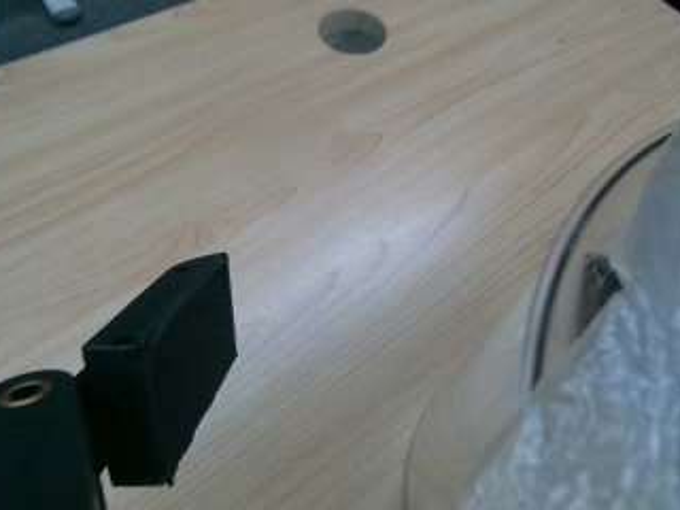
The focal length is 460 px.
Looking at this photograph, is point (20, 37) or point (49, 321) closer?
point (49, 321)

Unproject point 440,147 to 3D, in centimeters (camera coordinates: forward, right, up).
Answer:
(28.9, 6.4, 6.8)

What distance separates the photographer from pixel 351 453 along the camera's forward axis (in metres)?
0.206

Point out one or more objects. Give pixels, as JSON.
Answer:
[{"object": "clear bowl", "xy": [555, 319]}]

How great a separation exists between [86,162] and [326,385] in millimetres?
188

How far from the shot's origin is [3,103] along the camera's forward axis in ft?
0.938

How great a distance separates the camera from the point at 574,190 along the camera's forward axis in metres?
0.280

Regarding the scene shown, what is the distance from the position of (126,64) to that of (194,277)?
0.270 metres

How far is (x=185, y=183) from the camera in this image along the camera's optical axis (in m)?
0.266

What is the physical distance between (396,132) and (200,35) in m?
0.156

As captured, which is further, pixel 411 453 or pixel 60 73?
pixel 60 73

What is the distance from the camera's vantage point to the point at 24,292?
0.232 m

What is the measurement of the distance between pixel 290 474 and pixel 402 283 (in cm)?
10.7

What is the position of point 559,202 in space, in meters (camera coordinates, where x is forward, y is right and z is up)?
(0.276, 0.134, 0.032)

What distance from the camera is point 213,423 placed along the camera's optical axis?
20.9 centimetres

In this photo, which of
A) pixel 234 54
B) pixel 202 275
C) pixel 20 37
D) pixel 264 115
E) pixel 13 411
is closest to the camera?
pixel 13 411

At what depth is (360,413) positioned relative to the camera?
0.703 feet

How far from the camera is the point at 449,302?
9.51 inches
